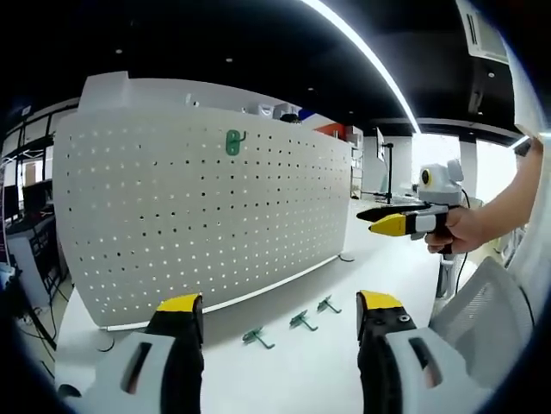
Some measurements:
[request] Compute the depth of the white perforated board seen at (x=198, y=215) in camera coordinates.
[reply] 27.2 cm
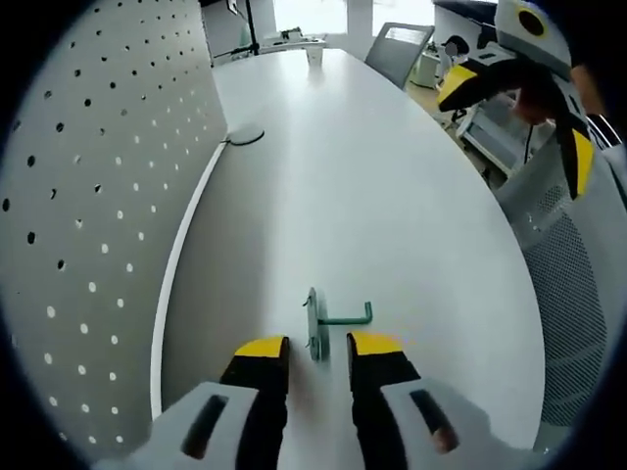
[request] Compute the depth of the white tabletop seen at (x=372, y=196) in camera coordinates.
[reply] 18.8 cm
